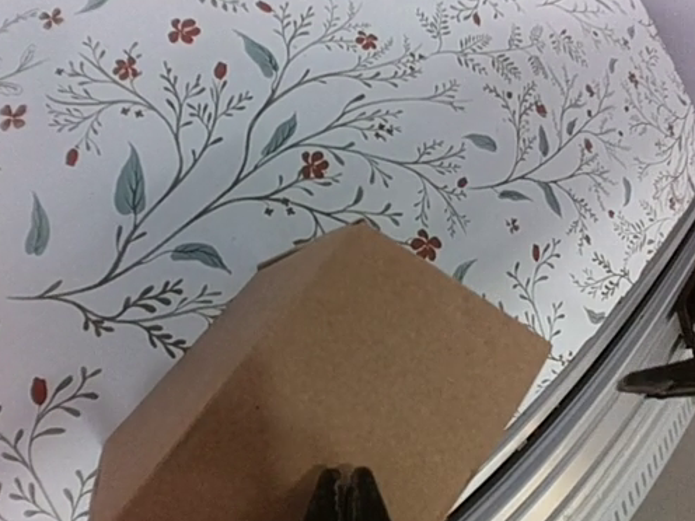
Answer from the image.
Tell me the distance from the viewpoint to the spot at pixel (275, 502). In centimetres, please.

About 9.0 centimetres.

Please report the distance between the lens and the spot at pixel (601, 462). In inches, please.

I'd say 11.8 inches.

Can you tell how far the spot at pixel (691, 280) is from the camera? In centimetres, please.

It's 38.3 centimetres away.

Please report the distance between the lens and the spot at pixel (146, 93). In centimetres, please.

19.9 centimetres or so.

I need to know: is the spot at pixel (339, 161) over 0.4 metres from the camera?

nope

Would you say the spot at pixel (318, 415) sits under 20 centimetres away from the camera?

yep

